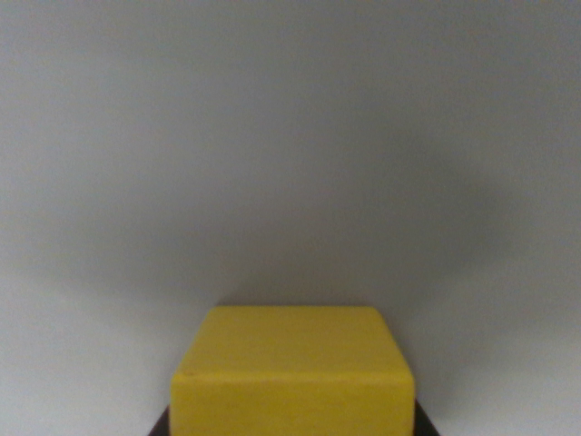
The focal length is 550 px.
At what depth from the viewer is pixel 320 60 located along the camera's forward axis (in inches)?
5.08

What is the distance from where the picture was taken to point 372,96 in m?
0.131

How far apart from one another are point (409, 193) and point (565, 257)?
42 millimetres

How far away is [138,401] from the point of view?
5.70 inches

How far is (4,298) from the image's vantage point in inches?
5.49

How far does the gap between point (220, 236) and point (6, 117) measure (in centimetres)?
5.7

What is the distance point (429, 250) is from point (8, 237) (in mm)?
103

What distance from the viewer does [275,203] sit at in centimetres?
13.5

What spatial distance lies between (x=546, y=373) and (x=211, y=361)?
0.299 feet

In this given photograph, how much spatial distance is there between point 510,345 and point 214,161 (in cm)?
8.8

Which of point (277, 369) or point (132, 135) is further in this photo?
point (132, 135)

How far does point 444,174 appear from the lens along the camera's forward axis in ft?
0.440

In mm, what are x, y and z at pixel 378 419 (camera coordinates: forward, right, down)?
(98, 15, 34)

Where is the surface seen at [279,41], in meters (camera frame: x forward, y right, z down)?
(0.128, -0.004, -0.042)

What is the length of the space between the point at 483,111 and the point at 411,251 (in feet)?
0.122

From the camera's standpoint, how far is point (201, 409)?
0.318 ft

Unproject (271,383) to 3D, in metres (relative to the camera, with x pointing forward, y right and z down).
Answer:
(0.097, -0.004, 0.028)

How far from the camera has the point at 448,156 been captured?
0.133 meters

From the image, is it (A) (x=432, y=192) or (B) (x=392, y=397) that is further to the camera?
(A) (x=432, y=192)

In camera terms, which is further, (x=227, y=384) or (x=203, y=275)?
(x=203, y=275)

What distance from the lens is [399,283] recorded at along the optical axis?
139 mm
